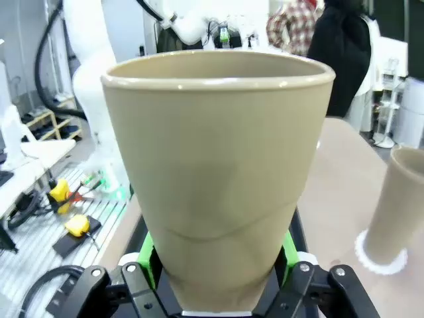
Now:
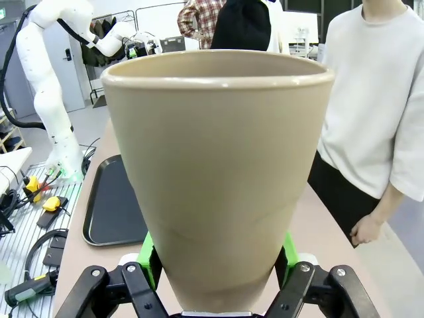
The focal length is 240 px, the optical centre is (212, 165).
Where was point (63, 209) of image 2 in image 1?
[91, 237]
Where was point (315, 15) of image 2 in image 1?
[406, 45]
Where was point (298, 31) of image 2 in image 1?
[388, 61]
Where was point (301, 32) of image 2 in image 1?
[391, 63]
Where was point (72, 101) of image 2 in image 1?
hidden
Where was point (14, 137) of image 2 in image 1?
[72, 125]
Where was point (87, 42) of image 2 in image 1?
[161, 19]
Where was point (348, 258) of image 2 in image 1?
out of view
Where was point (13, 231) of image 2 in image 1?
[15, 252]
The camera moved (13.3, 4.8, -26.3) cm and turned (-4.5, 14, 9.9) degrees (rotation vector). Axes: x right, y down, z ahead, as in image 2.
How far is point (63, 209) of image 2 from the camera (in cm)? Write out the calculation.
In image 1: (91, 237)
Lens distortion: too large to triangulate
Depth ≈ 72.8 cm
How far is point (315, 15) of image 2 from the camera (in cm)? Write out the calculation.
In image 1: (406, 45)
Lens distortion: too large to triangulate
Depth ≈ 252.1 cm
